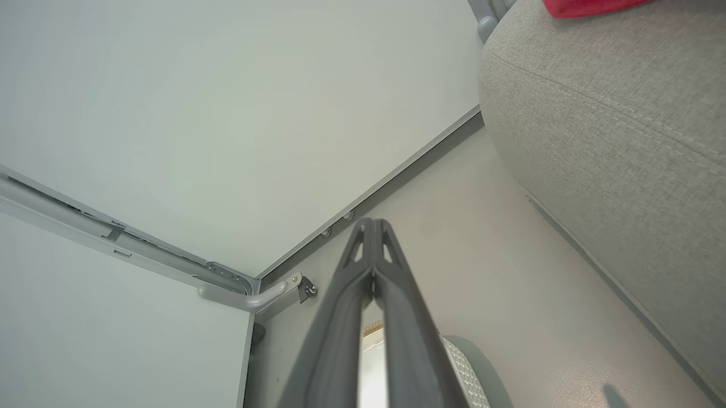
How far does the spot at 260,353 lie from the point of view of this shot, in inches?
32.9 inches

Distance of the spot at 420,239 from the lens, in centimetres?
66.2 centimetres

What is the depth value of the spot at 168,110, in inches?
21.9 inches

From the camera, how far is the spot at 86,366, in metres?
0.482 metres

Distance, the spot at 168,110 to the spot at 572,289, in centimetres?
79.7 centimetres

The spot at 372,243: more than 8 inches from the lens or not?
no

